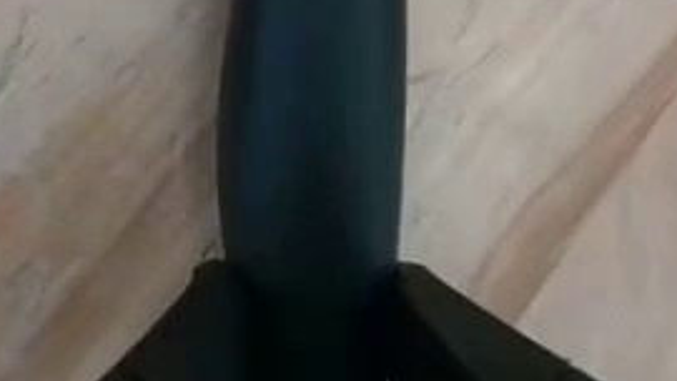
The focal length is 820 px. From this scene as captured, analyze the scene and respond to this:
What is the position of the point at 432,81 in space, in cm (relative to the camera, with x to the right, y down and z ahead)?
(1.2, -1.4, 10.7)

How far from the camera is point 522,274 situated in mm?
111

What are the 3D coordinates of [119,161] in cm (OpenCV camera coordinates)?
(-2.8, -0.4, 9.9)

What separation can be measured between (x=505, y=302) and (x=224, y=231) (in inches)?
1.56

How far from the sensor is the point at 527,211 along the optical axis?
4.34 inches

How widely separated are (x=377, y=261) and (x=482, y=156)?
24 mm

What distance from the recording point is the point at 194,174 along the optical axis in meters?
0.102

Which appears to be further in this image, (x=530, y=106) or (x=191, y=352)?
(x=530, y=106)

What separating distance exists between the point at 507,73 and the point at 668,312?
0.126ft

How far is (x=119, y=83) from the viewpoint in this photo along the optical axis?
99mm

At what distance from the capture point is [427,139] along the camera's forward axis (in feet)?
0.351

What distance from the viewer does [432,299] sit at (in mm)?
92

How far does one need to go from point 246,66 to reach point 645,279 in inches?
2.42

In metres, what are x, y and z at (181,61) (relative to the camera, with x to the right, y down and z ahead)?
(-0.020, -0.016, 0.101)

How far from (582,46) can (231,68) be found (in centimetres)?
4.9

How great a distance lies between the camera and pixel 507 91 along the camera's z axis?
10.9cm

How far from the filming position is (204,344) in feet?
0.260

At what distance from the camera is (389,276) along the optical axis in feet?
0.327

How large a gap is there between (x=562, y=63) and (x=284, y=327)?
0.051m
